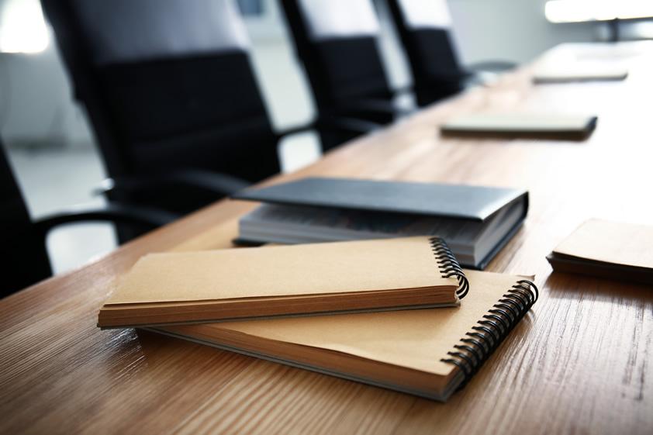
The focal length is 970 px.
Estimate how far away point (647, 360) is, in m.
0.528
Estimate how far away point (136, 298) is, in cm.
57.6
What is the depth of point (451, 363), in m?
0.505
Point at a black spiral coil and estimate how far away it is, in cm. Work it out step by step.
Position in the image: (492, 329)
Opposite edges: (459, 388), (533, 283)
Apparent size = sqrt((533 - 459)^2 + (388 - 283)^2) = 128 px
Physical size ≈ 7.2 cm
Depth = focal length * physical size / apparent size = 970 * 7.2 / 128 = 54.6 cm
